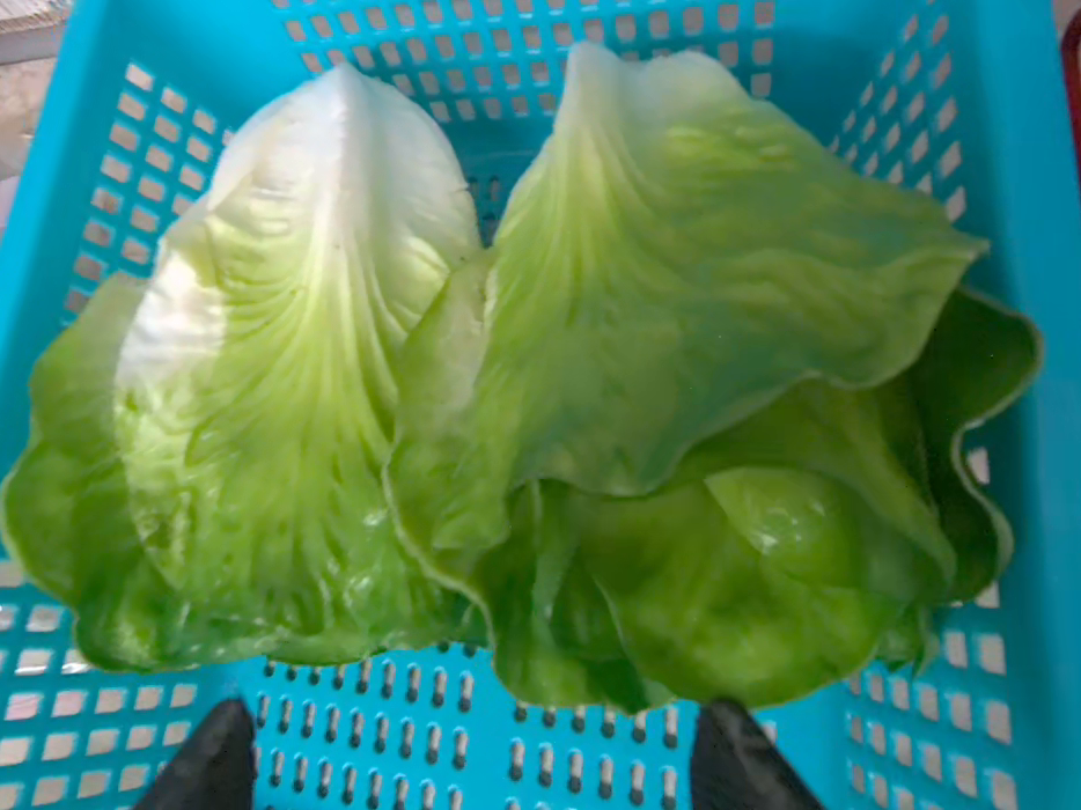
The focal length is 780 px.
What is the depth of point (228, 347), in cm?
21.2
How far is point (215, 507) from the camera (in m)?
0.196
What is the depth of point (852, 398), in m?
0.133
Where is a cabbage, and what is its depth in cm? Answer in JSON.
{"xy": [191, 512], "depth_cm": 19.6}
